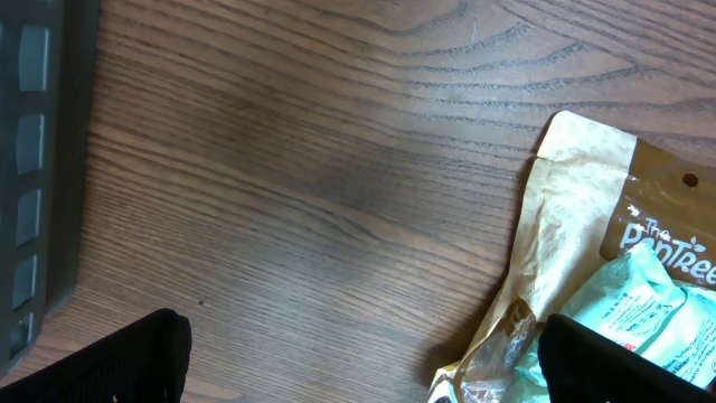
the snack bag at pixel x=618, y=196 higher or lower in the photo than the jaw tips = higher
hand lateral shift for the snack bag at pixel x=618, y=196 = right: 13.6 cm
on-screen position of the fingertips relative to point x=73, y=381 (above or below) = above
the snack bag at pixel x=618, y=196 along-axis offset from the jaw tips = 10.0 cm
